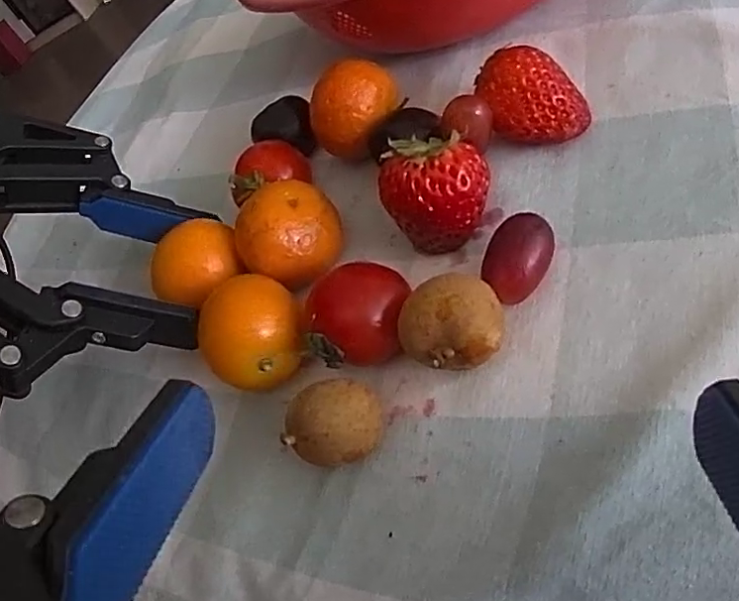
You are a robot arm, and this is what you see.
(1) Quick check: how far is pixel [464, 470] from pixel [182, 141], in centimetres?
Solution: Somewhere around 26.6 cm.
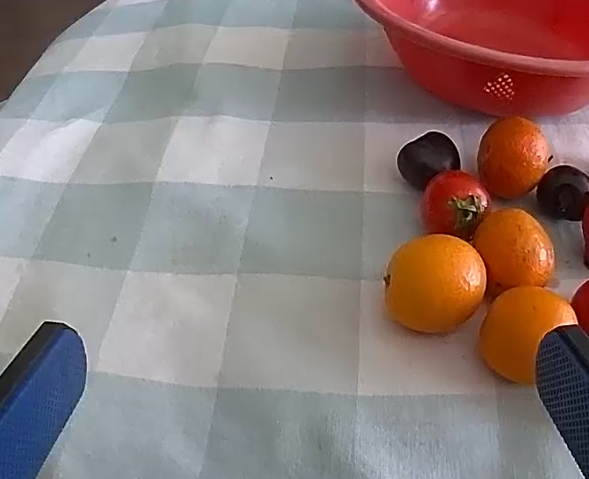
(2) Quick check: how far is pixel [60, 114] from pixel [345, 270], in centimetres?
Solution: Somewhere around 22.9 cm.
